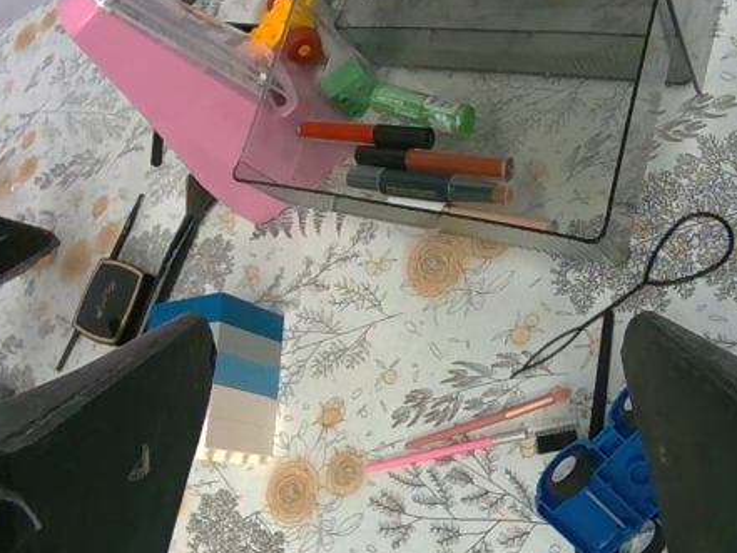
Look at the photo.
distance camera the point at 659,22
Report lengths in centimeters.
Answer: 33 centimeters
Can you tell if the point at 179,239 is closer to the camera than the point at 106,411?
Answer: No
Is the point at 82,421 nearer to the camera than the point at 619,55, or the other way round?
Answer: The point at 82,421
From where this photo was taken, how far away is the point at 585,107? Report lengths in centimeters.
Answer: 44 centimeters
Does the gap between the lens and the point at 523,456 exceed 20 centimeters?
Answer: Yes
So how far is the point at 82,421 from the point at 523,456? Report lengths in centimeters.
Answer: 34 centimeters
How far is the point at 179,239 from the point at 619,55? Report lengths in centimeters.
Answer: 37 centimeters
